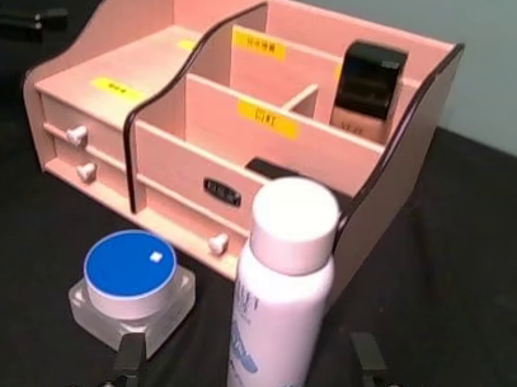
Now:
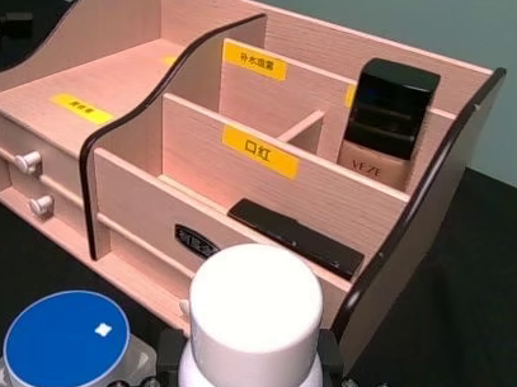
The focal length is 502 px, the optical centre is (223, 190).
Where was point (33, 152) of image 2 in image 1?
[80, 127]
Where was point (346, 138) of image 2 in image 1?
[336, 105]
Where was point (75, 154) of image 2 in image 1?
[118, 126]
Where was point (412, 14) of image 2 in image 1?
out of view
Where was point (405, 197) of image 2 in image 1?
[381, 148]
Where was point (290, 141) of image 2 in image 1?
[291, 109]
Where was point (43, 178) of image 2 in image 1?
[88, 148]
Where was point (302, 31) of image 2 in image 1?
[298, 16]
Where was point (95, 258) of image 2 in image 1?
[135, 212]
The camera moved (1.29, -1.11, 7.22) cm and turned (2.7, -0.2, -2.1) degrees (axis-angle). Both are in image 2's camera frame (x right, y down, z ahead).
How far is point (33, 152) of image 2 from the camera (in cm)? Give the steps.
In image 1: (80, 127)
Lens distortion: small
Without the rotation = (80, 127) rotated by (-2.7, 0.2, 2.1) degrees = (85, 146)
Disparity in x = 85 - 33 = 52 px
Pixels from centre = 85 - 223 = -138 px
Depth = (focal length × move right - pixels from centre × move ahead) / disparity = (502 × 1.29 - (-138) × 7.22) / 52 = (647.58 - (-996.36)) / 52 = 1643.94 / 52 = 31.6 cm
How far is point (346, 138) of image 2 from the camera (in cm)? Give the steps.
In image 1: (336, 105)
Lens distortion: small
Without the rotation = (336, 105) rotated by (-2.7, 0.2, 2.1) degrees = (340, 133)
Disparity in x = 340 - 346 = -6 px, too small to triangulate
Estimated depth ≈ 27.2 cm
